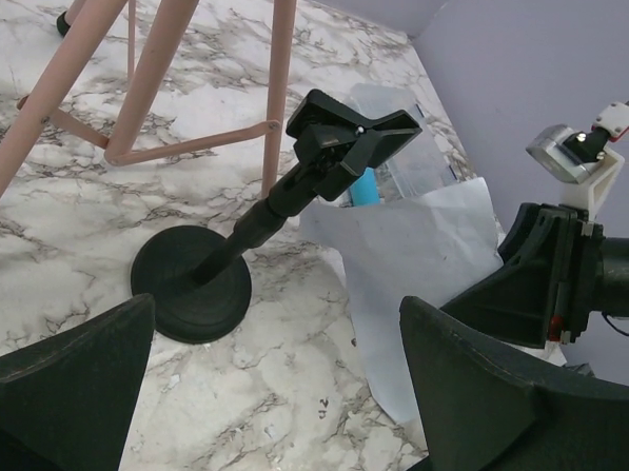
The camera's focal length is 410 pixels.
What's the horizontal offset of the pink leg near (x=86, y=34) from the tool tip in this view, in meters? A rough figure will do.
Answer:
left by 0.09 m
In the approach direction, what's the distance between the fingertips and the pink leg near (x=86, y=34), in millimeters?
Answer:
roughly 120 mm
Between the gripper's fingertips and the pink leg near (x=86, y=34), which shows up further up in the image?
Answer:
the pink leg near (x=86, y=34)
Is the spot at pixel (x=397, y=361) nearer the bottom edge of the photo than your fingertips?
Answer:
yes
